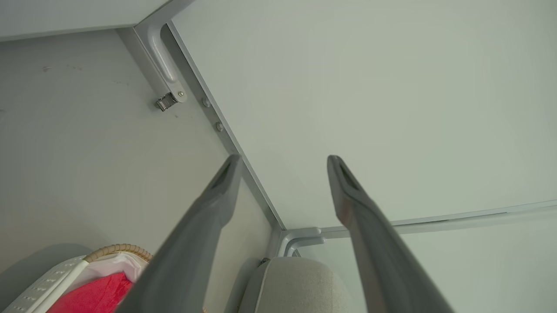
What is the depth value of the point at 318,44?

around 54.9 cm

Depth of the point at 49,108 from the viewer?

around 37.0 cm

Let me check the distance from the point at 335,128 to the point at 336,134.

around 2.5 cm

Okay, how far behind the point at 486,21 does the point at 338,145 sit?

around 25.9 cm

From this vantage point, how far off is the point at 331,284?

around 62.3 cm

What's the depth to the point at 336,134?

around 67.9 cm

